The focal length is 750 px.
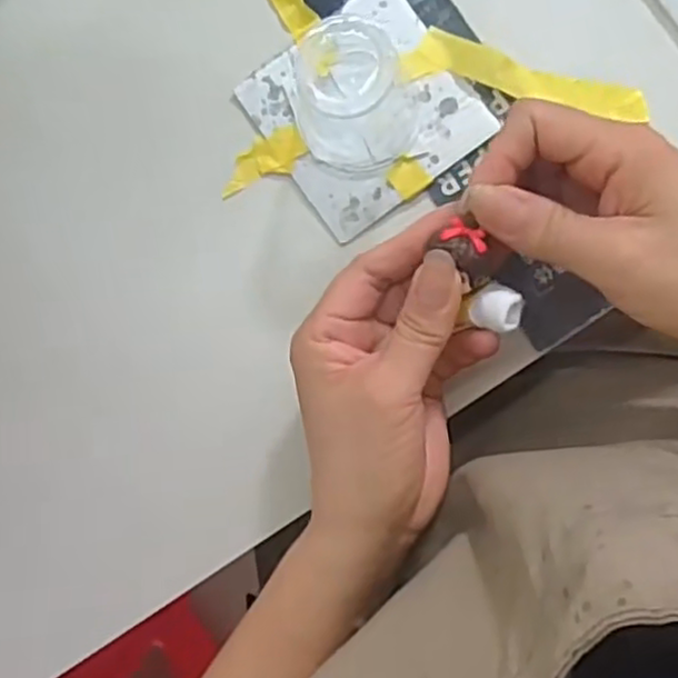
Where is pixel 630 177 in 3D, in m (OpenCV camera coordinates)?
(0.099, -0.055, 0.251)

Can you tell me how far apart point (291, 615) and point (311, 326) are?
11.4 centimetres

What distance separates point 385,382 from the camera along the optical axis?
274 mm

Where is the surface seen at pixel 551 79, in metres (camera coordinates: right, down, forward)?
(0.096, -0.117, 0.331)

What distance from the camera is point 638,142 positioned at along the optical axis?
0.825ft

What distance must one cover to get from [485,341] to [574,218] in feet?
0.188

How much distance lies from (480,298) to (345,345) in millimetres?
55

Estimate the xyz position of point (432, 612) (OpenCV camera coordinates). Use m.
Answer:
(0.032, 0.093, 0.264)

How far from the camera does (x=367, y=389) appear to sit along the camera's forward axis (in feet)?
0.901

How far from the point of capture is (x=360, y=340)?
0.974ft

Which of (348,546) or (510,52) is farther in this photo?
(510,52)

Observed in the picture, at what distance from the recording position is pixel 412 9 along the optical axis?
335mm

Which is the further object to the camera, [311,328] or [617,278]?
[311,328]

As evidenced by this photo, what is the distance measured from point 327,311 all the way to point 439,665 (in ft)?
0.425

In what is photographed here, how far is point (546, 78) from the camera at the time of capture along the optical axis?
33.1 centimetres

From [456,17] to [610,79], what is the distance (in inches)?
2.96

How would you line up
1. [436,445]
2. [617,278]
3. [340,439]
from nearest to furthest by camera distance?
[617,278], [340,439], [436,445]

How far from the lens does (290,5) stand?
1.117 ft

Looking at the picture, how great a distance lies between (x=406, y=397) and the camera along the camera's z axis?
0.275 meters

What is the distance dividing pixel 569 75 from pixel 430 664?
24.9 centimetres

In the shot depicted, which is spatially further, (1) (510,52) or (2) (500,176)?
(1) (510,52)

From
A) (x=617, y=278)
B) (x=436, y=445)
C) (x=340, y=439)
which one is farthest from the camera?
(x=436, y=445)

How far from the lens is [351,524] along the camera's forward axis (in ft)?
0.914
